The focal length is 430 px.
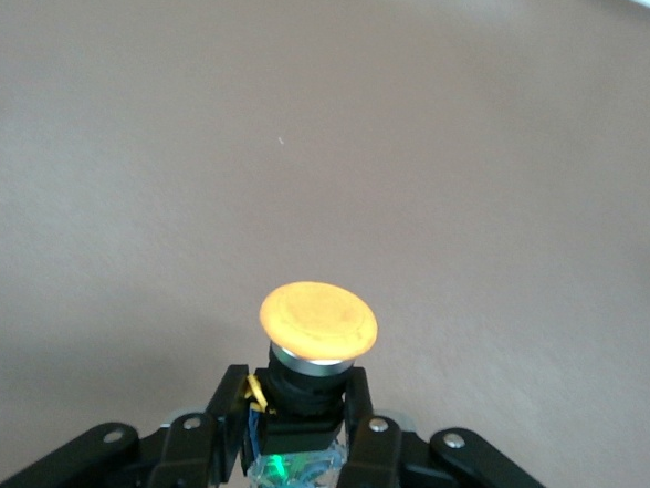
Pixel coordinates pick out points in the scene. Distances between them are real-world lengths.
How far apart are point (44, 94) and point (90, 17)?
0.263 ft

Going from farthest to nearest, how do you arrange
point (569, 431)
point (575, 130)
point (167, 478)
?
1. point (575, 130)
2. point (569, 431)
3. point (167, 478)

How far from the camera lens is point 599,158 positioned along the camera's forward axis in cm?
37.8

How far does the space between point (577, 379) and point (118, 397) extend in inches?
13.40

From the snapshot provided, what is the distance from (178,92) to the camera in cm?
35.4

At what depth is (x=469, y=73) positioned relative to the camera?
38.6cm

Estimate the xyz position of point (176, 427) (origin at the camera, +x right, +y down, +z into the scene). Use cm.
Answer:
(-4.0, 5.0, 11.5)

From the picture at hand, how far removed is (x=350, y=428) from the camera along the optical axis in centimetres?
12.5

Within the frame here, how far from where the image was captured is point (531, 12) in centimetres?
40.8

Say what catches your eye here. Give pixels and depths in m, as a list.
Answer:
- button (317,321): 0.136 m

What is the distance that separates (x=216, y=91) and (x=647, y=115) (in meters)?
0.39

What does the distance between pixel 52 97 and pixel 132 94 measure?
62 millimetres

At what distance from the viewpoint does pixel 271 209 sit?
0.34 metres

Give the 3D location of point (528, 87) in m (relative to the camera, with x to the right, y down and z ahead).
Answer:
(0.185, -0.142, 0.388)

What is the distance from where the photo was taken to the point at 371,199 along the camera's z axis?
34.8 centimetres

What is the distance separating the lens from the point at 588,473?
0.31 metres

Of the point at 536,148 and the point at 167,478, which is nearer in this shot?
the point at 167,478

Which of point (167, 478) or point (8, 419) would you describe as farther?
point (8, 419)
